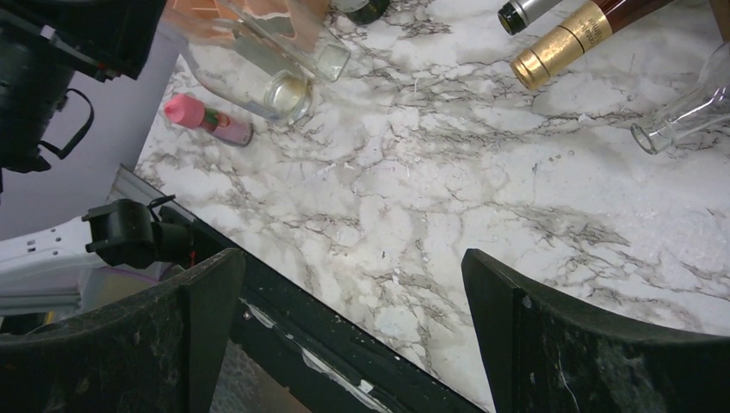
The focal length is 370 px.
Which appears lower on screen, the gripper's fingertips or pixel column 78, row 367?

In the picture, pixel column 78, row 367 appears lower than the gripper's fingertips.

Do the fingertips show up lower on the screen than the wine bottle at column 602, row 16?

Yes.

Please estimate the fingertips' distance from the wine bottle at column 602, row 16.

Looks like 237 mm.

